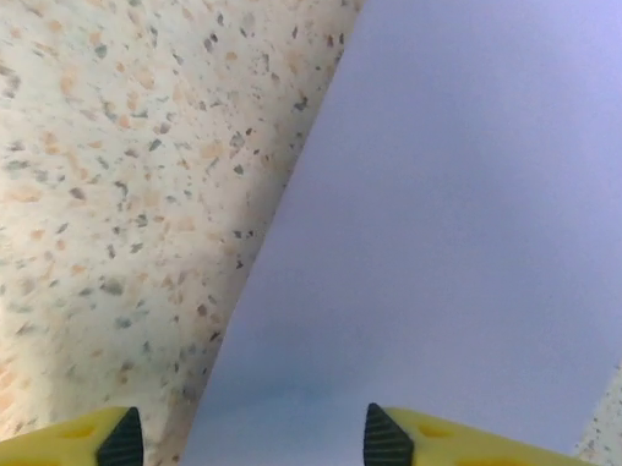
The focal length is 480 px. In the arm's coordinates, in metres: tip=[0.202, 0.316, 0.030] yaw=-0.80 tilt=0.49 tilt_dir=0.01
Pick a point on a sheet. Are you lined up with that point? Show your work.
Sheet: at (442, 236)
Spot straight below the gripper: (223, 391)
Error right in the picture ≈ 0.059 m
Error up in the picture ≈ 0.035 m
Picture right, in the arm's axes = (cos(yaw), sin(yaw)) = (cos(-0.80), sin(-0.80)) = (0.697, -0.717)
Picture up, in the arm's axes = (-sin(yaw), cos(yaw)) = (0.717, 0.697)
Move = error right × picture right + error up × picture up = 0.059 × (0.697, -0.717) + 0.035 × (0.717, 0.697) = (0.066, -0.018) m
New position = tip + move = (0.202, 0.316) + (0.066, -0.018) = (0.268, 0.298) m
Distance to move = √(0.066² + (-0.018)²) = 0.068 m
Lined up (within 0.02 m)? 0.068 ≥ 0.02, so no
